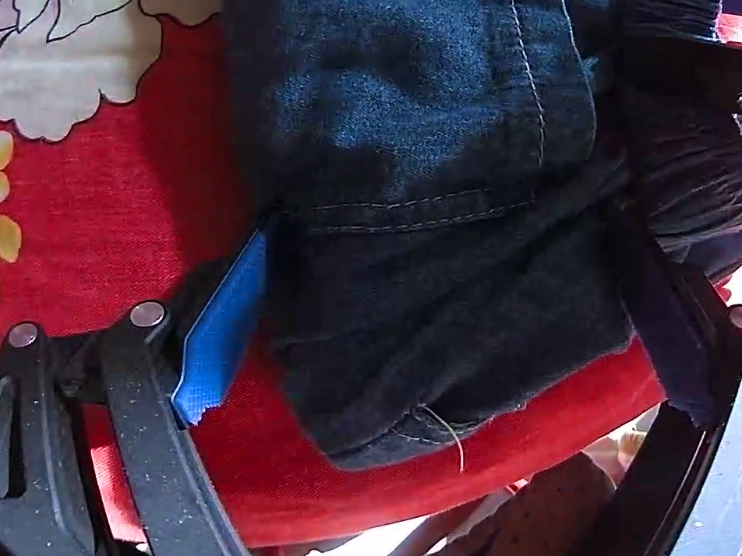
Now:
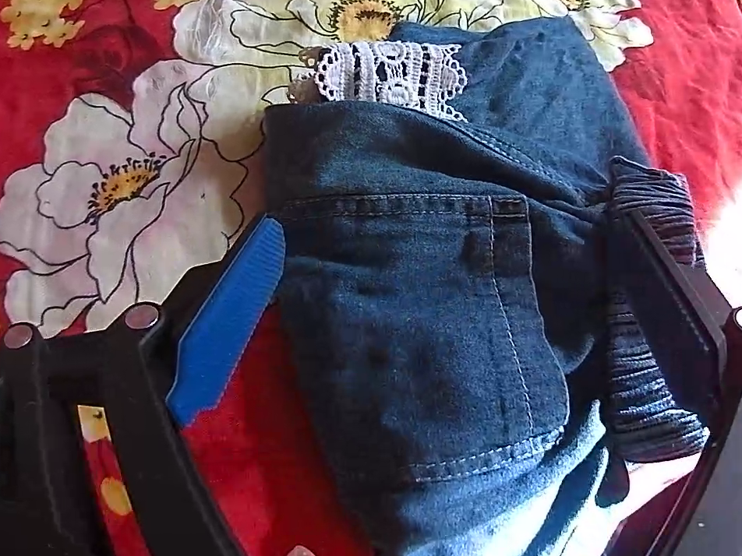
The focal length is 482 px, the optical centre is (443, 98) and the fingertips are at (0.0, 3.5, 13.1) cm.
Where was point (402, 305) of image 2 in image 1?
out of view
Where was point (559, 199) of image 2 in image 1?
out of view
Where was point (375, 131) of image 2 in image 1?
out of view
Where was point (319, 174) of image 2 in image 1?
out of view
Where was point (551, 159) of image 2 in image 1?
out of view
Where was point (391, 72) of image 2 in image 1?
out of view
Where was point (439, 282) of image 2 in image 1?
out of view
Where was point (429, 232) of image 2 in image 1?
out of view
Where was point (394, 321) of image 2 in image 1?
[368, 4]
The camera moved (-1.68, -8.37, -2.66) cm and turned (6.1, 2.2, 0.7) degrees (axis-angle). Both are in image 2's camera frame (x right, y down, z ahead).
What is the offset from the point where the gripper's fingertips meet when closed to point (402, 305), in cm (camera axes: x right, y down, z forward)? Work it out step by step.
Same point in image 1: out of view, so can't triangulate
Depth ~ 14.6 cm
Right of the camera ~ -1.3 cm
Down from the camera ~ 6.8 cm
From the fingertips = (right, down, depth) - fingertips = (-1.3, 6.8, 14.6) - (0.0, 3.5, 13.1) = (-1.3, 3.3, 1.5) cm
Between the fingers? no
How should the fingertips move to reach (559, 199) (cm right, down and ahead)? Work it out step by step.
Same point in image 1: out of view, so can't triangulate
Depth ~ 17.9 cm
Right of the camera ~ 4.5 cm
Down from the camera ~ 3.9 cm
From the fingertips = (right, down, depth) - fingertips = (4.5, 3.9, 17.9) - (0.0, 3.5, 13.1) = (4.5, 0.4, 4.8) cm
Between the fingers? no
